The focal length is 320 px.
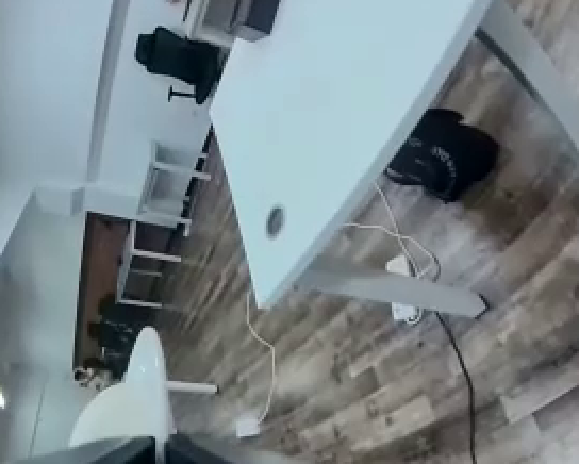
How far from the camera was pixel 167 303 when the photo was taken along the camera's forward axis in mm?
4179

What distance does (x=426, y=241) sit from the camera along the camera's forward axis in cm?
119.7

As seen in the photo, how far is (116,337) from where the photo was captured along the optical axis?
4181 mm

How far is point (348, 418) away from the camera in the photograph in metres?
1.240

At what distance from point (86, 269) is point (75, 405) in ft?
7.035

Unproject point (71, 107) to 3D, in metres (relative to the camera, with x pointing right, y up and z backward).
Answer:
(-2.248, 1.489, -2.908)

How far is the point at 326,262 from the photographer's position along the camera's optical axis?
25.55 inches

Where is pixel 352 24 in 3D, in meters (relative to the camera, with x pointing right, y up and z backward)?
(0.115, 0.318, -0.496)

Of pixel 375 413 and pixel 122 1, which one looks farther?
pixel 122 1

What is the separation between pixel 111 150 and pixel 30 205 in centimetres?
125.2

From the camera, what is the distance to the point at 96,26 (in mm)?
2578

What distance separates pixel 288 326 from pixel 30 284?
4.192 m

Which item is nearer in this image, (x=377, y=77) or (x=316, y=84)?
(x=377, y=77)

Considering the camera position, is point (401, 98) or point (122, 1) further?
point (122, 1)

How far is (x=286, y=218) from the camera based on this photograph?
55.9 cm

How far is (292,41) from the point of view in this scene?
0.671m

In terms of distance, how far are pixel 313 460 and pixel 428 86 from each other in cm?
148.4
